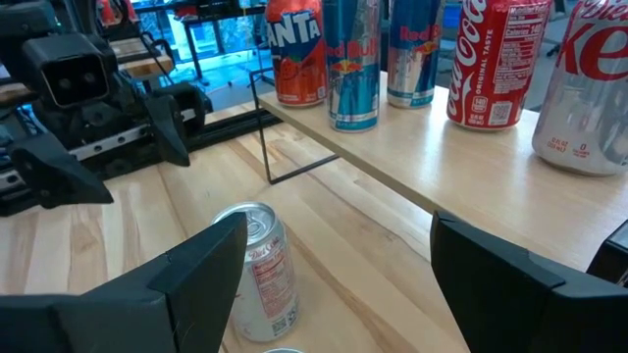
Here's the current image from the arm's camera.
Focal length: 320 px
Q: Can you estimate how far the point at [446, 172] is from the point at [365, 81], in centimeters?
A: 11.1 cm
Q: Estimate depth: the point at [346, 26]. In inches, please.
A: 10.6 in
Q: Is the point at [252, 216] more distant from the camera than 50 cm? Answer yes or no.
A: No
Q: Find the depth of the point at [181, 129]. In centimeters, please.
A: 31.1 cm
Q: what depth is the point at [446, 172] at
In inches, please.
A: 9.9 in
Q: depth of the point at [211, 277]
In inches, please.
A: 3.0 in
